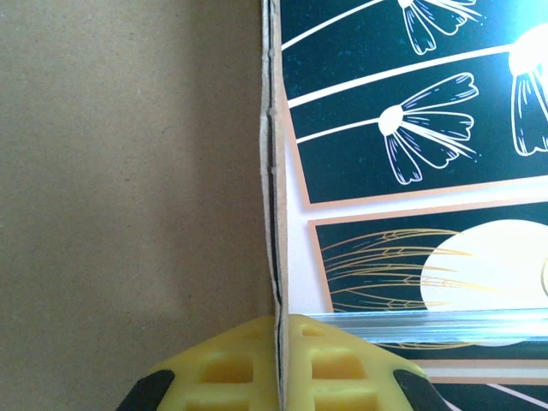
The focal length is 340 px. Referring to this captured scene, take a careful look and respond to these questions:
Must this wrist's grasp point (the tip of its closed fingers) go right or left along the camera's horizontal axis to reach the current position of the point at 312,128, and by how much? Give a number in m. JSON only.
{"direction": "right", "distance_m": 0.053}

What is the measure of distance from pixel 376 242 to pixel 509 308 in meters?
0.273

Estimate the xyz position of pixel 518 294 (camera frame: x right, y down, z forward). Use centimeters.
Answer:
(41.9, 14.7, 57.3)

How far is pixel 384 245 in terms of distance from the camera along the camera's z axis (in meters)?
0.569

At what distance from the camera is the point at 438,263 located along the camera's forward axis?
0.570 meters

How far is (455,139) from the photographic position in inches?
18.14

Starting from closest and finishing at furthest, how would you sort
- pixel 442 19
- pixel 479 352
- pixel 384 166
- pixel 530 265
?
pixel 442 19, pixel 384 166, pixel 530 265, pixel 479 352

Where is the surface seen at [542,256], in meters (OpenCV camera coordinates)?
(0.423, 0.075, 0.527)

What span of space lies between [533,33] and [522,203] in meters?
0.229

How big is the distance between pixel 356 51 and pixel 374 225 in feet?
0.873

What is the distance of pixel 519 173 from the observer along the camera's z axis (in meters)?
0.468

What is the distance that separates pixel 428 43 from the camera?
40.8cm

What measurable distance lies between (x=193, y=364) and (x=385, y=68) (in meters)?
0.450

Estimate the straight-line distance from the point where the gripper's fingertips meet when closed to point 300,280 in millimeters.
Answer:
559

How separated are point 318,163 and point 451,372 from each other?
1.354ft

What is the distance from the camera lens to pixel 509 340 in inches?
22.67

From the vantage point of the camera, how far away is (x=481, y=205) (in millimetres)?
502

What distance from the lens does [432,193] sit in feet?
1.661

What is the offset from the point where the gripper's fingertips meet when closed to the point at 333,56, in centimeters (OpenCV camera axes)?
(7.5, -23.2, 34.1)

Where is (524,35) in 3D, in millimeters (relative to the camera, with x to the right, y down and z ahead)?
(289, -200, 387)

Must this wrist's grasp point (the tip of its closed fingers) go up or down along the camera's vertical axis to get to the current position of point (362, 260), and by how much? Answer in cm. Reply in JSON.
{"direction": "down", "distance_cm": 5.6}

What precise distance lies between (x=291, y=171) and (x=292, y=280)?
22.5cm

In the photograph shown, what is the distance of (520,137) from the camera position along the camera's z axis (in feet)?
1.455

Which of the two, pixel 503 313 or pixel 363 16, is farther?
pixel 503 313

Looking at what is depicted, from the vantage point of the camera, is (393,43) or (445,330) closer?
(393,43)

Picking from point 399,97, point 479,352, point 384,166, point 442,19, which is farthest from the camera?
point 479,352

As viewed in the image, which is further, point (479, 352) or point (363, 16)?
point (479, 352)
